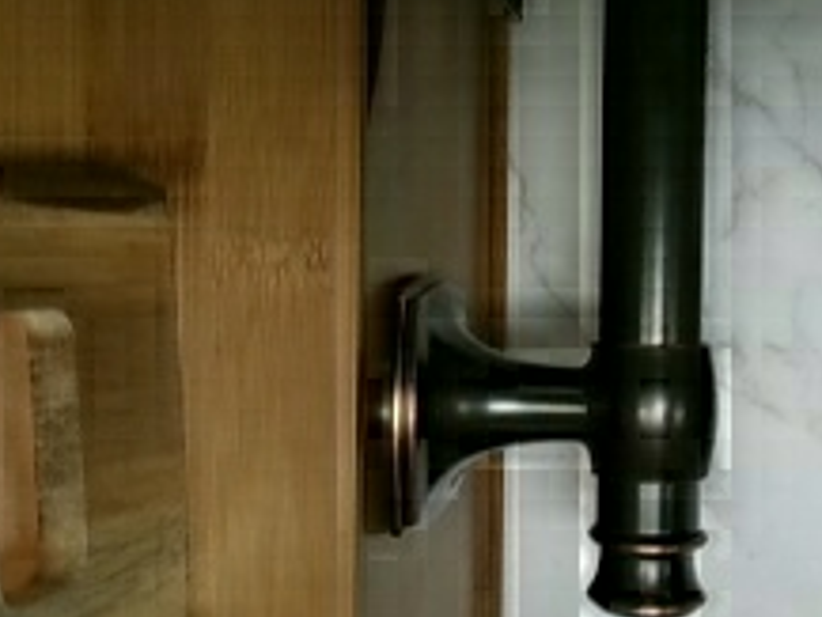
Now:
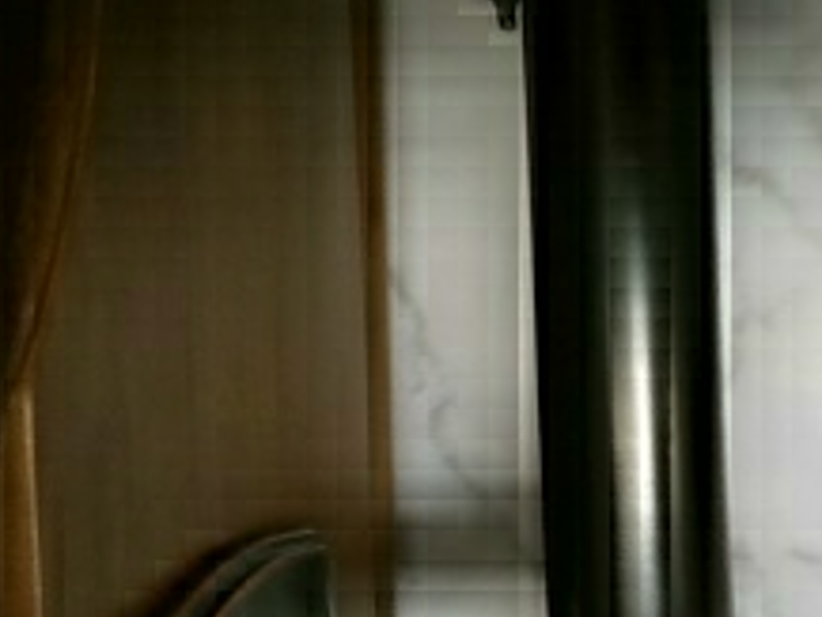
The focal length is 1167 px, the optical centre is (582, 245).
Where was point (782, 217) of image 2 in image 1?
[769, 129]
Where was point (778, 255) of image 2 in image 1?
[765, 152]
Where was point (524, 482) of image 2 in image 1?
[583, 294]
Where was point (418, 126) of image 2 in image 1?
[532, 59]
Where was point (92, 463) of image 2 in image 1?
[400, 191]
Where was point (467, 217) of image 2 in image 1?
[561, 121]
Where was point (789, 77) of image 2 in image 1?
[777, 36]
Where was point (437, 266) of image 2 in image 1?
[540, 152]
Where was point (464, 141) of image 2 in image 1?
[561, 71]
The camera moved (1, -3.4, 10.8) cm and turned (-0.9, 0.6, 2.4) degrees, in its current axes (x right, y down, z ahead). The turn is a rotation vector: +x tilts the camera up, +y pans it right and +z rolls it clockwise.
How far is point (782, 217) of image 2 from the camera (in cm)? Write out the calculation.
Match in image 1: (769, 129)
Lens distortion: small
Corrected for the turn = (769, 129) rotated by (0.9, -0.6, -2.4) degrees = (751, 103)
Disparity in y = 103 - 217 = -114 px
Pixels from centre = 103 - 245 = -142 px
Depth = (focal length * move down - pixels from centre * move ahead) / disparity = (1167 * (-3.4) - (-142) * 10.8) / (-114) = (-3967.8 - (-1533.6)) / (-114) = -2434.2 / (-114) = 21.4 cm
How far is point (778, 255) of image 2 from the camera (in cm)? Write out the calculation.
Match in image 1: (765, 152)
Lens distortion: small
Corrected for the turn = (765, 152) rotated by (0.9, -0.6, -2.4) degrees = (748, 126)
Disparity in y = 126 - 255 = -129 px
Pixels from centre = 126 - 245 = -119 px
Depth = (focal length * move down - pixels from centre * move ahead) / disparity = (1167 * (-3.4) - (-119) * 10.8) / (-129) = (-3967.8 - (-1285.2)) / (-129) = -2682.6 / (-129) = 20.8 cm
